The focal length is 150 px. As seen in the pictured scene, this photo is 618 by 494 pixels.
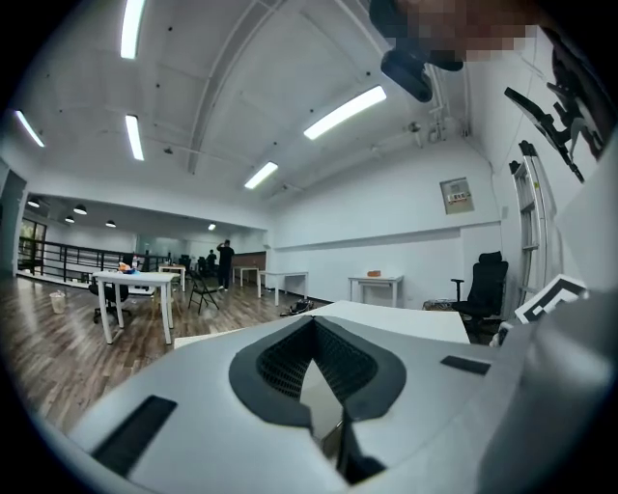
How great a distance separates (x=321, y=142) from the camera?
248.8cm

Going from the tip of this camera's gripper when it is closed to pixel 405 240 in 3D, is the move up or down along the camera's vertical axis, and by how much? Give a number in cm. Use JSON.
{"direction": "up", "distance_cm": 12.6}

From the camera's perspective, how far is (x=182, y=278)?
3.335 meters

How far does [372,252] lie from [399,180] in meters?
1.394

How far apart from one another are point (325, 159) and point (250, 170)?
1947 millimetres

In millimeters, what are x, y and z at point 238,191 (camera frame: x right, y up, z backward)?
(-2265, 1658, -4093)

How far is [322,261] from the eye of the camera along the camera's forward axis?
342.3 cm

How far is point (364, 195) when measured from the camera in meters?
2.709

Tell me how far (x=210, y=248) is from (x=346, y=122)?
6.126m

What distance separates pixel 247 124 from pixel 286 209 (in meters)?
2.605

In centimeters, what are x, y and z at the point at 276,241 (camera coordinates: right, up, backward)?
(-112.3, 10.8, -464.8)

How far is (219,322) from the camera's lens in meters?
1.831

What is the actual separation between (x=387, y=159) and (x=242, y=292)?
4.885 meters

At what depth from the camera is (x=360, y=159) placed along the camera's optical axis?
8.749ft

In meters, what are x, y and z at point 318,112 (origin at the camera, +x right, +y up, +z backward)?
(0.110, 2.161, -1.888)

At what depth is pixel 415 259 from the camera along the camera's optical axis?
2.085 metres

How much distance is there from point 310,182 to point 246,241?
12.711 feet

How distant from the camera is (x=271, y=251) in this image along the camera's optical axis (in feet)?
15.518

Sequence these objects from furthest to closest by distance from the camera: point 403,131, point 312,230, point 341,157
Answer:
point 312,230 → point 341,157 → point 403,131

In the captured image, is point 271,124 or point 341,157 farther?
point 341,157

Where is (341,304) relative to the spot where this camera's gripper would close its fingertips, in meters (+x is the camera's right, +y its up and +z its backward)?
(0.148, -0.256, -0.610)

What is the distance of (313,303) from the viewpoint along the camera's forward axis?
3.045 meters

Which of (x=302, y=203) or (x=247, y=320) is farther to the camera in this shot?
(x=302, y=203)

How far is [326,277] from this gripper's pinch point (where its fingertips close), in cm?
327.6

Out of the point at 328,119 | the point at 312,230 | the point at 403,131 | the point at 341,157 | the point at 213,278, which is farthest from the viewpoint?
the point at 213,278

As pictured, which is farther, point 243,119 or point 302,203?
point 302,203

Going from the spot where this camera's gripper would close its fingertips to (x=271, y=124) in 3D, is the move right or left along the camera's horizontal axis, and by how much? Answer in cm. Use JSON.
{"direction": "left", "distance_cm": 71.8}
